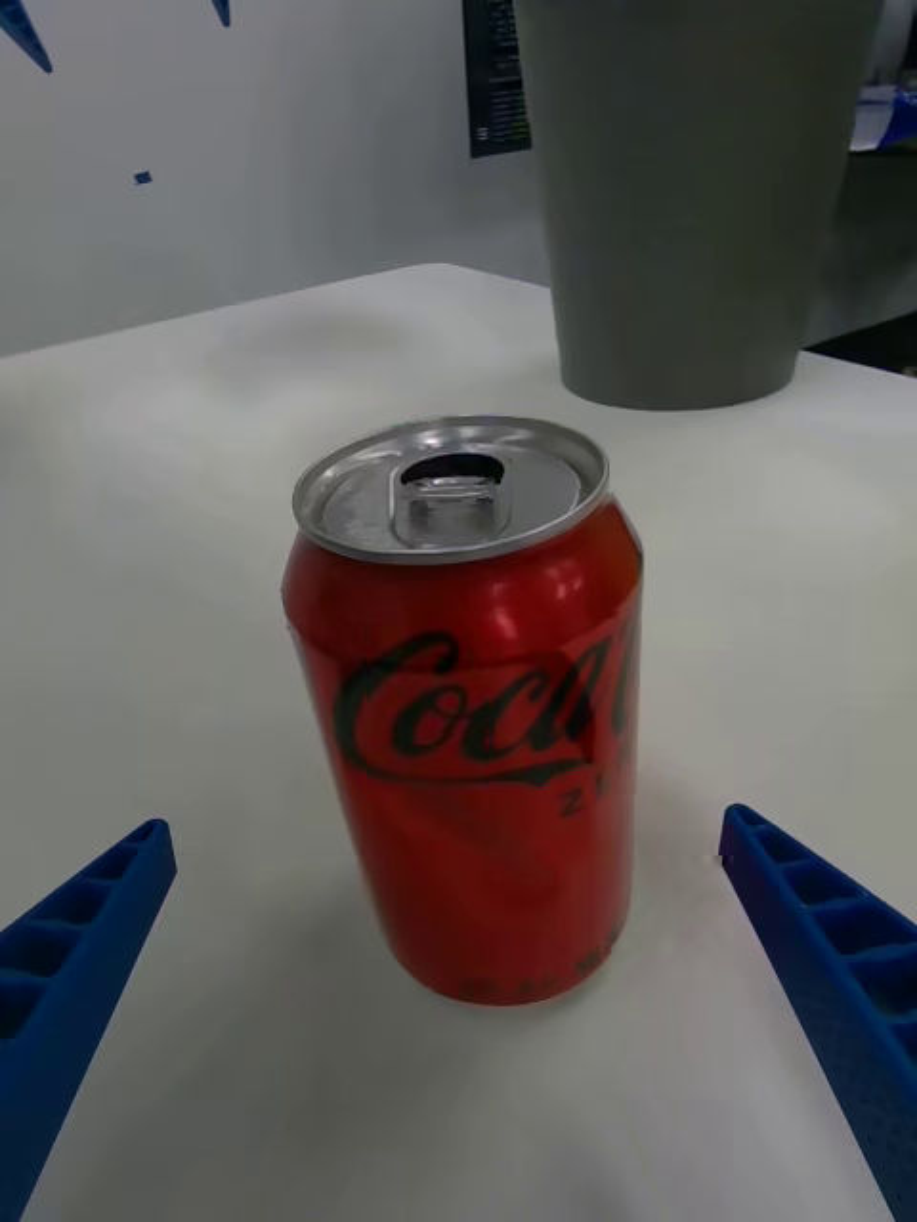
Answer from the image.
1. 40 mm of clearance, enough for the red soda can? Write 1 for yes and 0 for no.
0
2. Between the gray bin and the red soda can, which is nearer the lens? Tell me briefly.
It looks like the red soda can is nearer.
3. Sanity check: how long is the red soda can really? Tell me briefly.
Somewhere around 128 mm.
